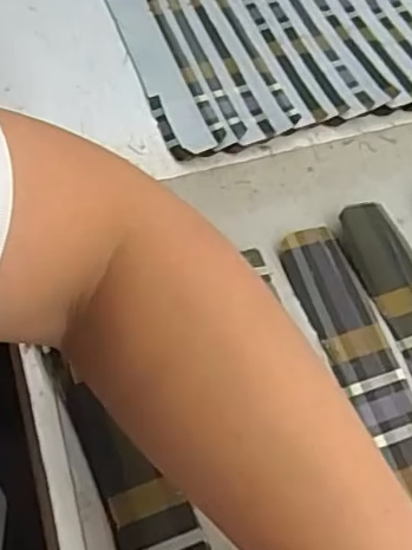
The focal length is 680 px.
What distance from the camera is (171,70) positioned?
1.417ft

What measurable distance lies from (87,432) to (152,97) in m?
0.209

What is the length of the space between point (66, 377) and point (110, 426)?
3.2 cm

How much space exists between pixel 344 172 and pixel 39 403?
0.223 meters

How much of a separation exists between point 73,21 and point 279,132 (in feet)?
0.541

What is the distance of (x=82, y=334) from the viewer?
0.827 feet

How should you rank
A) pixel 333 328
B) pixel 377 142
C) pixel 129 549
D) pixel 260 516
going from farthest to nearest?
pixel 377 142, pixel 333 328, pixel 129 549, pixel 260 516

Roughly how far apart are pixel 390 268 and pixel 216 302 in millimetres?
186

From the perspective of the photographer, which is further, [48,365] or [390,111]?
[390,111]

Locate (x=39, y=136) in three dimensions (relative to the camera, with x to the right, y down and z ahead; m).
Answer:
(-0.060, -0.049, 0.235)

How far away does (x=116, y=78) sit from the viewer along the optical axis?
0.439 m

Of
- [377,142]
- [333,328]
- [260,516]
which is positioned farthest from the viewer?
[377,142]

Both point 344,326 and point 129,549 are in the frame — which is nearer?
point 129,549

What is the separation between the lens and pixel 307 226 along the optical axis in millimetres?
397

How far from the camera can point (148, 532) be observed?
1.060ft

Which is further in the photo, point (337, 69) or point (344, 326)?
point (337, 69)

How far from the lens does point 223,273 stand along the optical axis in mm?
241

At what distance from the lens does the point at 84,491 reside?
32.7 cm

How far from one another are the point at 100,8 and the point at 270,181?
176 mm

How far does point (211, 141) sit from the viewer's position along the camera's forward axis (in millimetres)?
408

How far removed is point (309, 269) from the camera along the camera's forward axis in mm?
388

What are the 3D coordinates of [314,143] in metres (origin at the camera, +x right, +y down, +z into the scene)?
(0.069, -0.084, 0.425)

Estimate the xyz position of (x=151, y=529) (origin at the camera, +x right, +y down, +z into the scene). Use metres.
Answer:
(-0.025, 0.112, 0.324)
